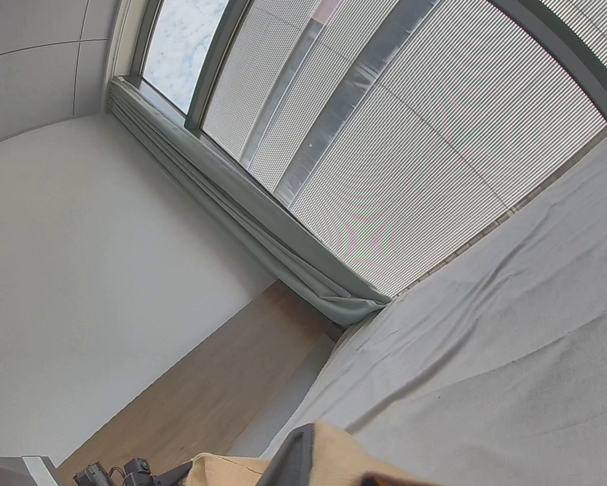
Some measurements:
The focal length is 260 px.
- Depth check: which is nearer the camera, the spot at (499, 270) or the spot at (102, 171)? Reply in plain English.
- It looks like the spot at (499, 270) is nearer.
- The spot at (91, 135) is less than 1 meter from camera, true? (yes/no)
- no
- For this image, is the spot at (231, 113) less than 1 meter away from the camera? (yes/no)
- no
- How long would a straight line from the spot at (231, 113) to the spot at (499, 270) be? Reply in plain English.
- Just about 1.53 meters.
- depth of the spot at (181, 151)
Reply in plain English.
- Its depth is about 1.50 meters.
